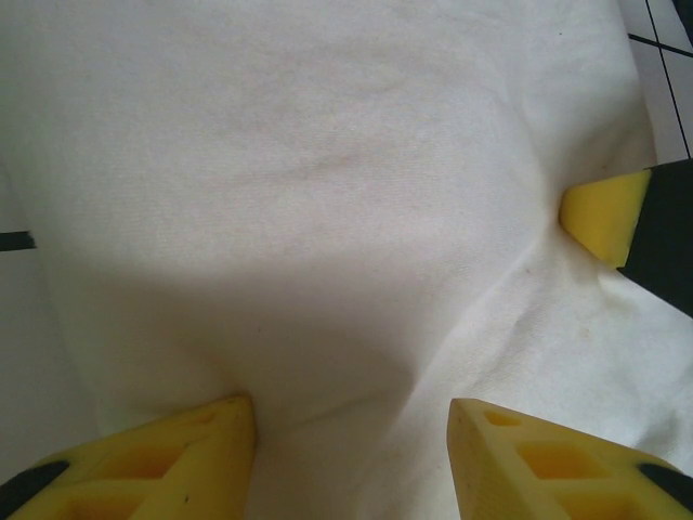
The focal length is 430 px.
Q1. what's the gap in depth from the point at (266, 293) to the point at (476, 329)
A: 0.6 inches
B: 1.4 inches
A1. B: 1.4 inches

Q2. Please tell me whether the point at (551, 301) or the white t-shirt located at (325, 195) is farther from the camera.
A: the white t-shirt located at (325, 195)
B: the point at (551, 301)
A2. B: the point at (551, 301)

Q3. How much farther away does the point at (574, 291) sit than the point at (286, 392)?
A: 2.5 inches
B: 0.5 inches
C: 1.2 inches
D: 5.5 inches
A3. A: 2.5 inches

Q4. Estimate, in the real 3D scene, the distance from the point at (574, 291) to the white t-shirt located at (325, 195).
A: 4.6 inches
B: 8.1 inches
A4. A: 4.6 inches

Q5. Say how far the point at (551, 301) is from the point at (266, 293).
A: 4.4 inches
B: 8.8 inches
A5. A: 4.4 inches

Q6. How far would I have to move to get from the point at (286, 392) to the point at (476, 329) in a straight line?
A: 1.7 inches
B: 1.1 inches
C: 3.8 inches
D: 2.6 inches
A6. D: 2.6 inches

